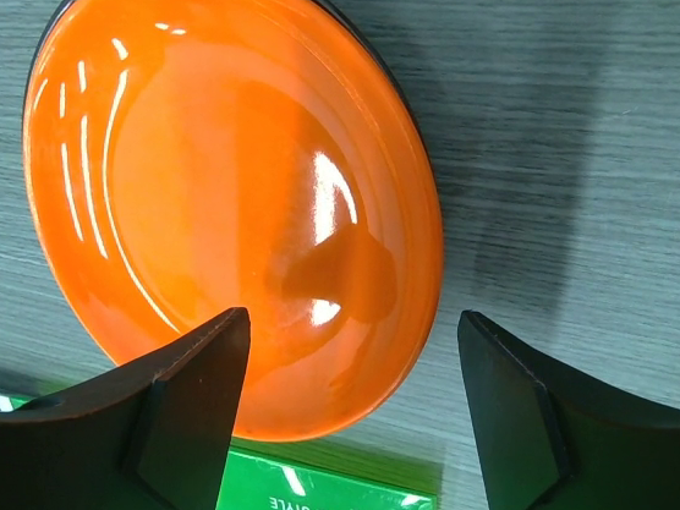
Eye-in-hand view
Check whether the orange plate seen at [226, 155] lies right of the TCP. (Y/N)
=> N
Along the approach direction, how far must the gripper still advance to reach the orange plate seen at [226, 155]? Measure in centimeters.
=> 4.2 centimeters
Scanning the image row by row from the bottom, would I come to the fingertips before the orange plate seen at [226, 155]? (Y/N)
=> Y
